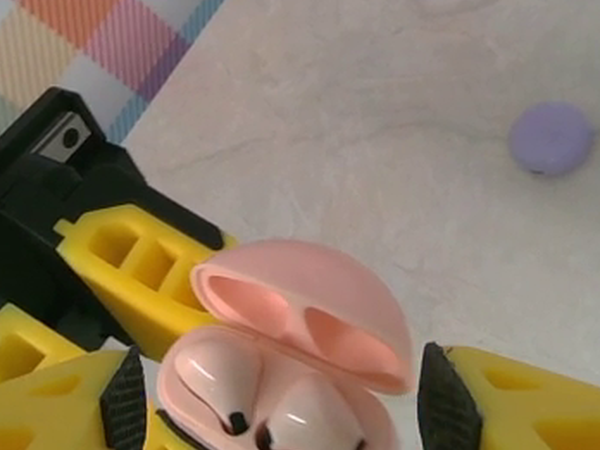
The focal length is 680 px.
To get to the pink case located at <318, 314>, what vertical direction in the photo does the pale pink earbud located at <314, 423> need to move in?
up
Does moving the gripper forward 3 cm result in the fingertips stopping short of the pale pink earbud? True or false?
false
